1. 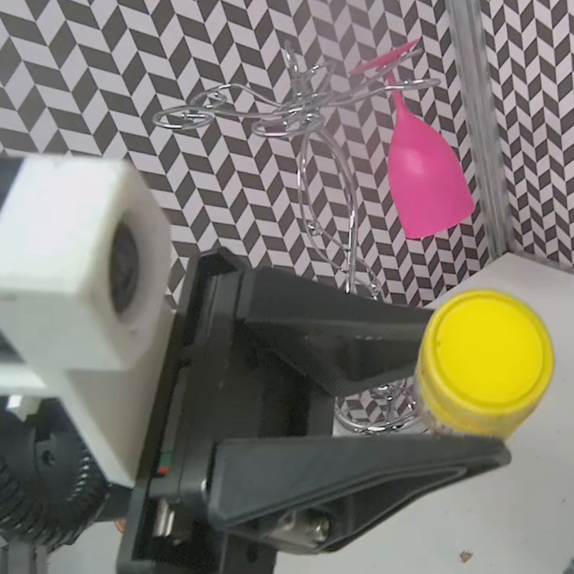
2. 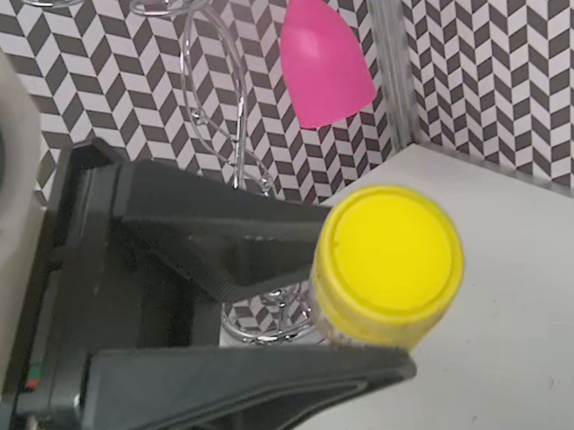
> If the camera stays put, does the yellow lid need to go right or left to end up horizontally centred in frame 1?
left
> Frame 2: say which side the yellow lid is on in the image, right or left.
right
